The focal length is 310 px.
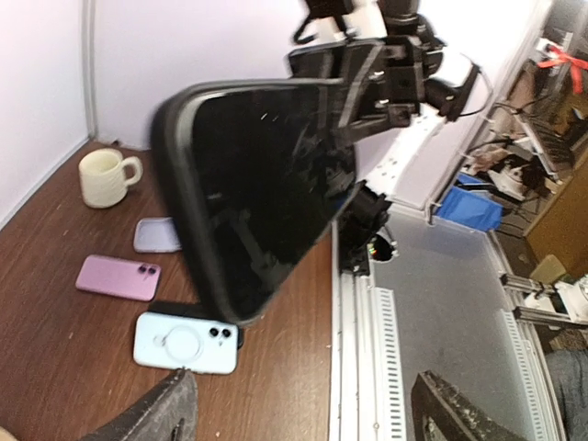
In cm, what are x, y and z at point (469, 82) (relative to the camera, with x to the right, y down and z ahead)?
(28.9, -25.4, 43.9)

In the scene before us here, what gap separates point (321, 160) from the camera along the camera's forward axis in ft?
0.475

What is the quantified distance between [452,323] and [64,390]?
71.1 cm

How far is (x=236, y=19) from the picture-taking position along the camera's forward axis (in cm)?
55.9

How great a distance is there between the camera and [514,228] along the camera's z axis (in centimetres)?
263.8

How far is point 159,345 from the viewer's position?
38.9 centimetres

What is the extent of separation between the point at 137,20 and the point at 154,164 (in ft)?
2.539

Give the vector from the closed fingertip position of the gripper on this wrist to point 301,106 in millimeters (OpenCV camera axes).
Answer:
(-1, -105, 29)

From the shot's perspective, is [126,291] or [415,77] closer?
[415,77]

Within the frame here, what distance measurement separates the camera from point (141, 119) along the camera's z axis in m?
0.735

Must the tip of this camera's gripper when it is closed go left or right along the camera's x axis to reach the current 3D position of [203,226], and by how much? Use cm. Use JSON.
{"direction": "left", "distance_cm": 2.7}

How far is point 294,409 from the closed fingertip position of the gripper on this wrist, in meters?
0.368

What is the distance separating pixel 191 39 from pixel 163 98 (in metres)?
0.176

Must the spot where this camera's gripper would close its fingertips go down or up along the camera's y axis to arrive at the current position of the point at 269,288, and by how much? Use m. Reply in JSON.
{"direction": "up", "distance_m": 0.032}

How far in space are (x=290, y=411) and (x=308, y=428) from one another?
0.120ft

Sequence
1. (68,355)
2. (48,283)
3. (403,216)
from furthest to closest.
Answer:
(403,216)
(48,283)
(68,355)

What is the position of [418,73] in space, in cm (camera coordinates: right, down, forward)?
(8.5, -11.4, 19.6)

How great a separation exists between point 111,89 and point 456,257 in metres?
1.036

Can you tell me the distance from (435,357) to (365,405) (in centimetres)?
18.1

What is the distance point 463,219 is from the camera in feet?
2.794

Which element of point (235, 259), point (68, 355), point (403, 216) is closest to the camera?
point (235, 259)

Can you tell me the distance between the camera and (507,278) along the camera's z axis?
0.717 metres

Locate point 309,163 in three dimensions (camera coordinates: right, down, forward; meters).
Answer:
(0.003, -0.029, 0.133)

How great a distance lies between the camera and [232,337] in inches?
16.86

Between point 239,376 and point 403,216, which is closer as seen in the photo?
point 239,376

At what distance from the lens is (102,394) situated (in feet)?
1.072
